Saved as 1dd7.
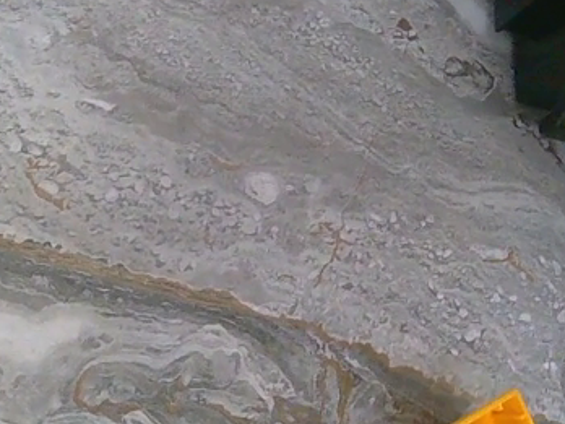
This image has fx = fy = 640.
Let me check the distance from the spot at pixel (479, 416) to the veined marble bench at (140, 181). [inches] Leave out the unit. 4.5
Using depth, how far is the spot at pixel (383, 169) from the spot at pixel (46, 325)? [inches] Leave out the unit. 4.5
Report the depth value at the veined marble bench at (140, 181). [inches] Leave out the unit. 7.2
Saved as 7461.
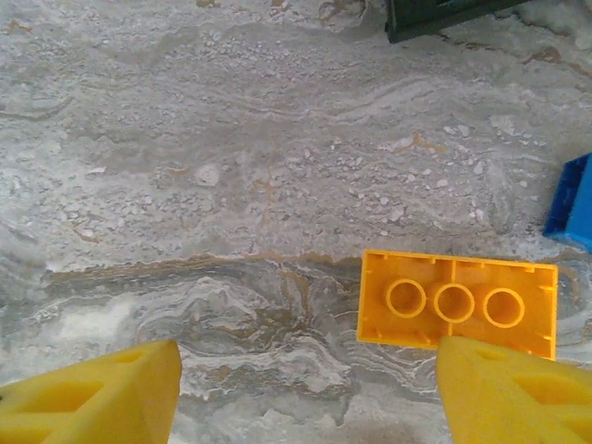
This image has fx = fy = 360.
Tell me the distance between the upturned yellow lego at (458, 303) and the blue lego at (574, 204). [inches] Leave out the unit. 2.2
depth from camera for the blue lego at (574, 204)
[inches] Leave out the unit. 5.0
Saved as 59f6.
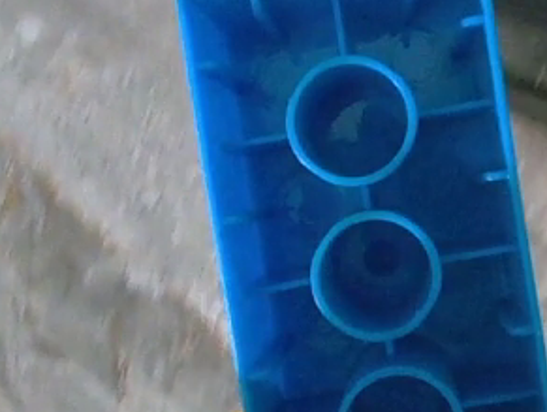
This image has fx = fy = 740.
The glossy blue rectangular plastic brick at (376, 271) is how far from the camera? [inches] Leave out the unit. 3.3
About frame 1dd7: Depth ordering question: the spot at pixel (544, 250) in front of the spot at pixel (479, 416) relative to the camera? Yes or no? no
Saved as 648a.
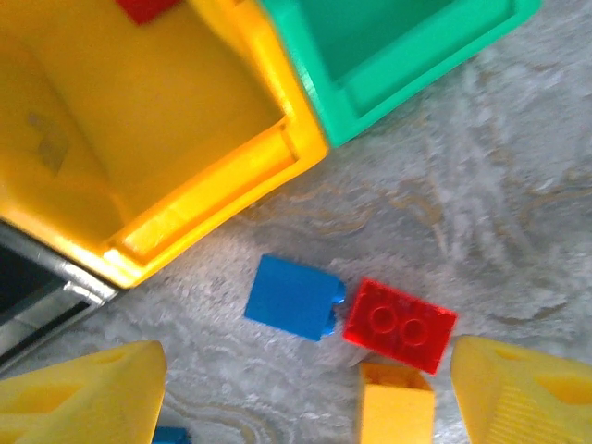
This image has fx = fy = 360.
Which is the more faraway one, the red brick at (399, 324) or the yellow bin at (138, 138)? yellow bin
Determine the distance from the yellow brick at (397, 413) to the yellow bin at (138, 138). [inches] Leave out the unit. 7.8
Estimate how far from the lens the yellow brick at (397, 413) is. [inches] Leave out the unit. 6.5
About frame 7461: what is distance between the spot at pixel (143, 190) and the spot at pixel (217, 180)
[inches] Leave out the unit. 1.4
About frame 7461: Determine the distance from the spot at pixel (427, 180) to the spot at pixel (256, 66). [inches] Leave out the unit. 3.6
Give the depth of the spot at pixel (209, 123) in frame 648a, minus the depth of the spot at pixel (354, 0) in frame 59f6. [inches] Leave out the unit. 5.0
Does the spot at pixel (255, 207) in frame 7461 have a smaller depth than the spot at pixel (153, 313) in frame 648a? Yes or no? yes
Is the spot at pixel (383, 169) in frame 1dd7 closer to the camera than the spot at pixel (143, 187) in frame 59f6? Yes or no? yes
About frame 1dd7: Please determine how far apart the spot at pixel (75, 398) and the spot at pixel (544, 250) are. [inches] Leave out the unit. 6.4
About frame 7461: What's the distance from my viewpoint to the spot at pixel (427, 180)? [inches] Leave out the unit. 5.9
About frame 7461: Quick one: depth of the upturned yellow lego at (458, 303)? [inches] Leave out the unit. 4.9
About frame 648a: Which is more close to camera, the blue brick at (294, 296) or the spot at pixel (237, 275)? blue brick at (294, 296)
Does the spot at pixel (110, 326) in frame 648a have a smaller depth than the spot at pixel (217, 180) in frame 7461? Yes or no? no
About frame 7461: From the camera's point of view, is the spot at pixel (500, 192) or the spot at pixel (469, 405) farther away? spot at pixel (500, 192)
